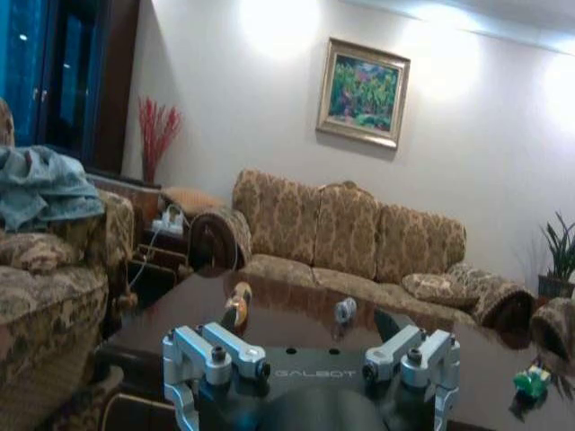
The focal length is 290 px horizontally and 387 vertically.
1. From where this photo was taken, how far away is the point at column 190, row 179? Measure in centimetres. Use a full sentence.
The point at column 190, row 179 sits 279.5 cm from the camera.
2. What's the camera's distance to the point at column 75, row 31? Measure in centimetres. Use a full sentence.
Seen from the camera, the point at column 75, row 31 lies at a depth of 240.1 cm.
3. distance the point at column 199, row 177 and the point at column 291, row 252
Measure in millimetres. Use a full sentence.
The estimated distance from the point at column 291, row 252 to the point at column 199, row 177 is 1075 mm.
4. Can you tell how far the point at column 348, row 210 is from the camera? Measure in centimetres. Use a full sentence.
The point at column 348, row 210 has a depth from the camera of 252.6 cm.
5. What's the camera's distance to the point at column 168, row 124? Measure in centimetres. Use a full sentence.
In camera coordinates, the point at column 168, row 124 has a depth of 270.1 cm.
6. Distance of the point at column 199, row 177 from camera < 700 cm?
Yes.
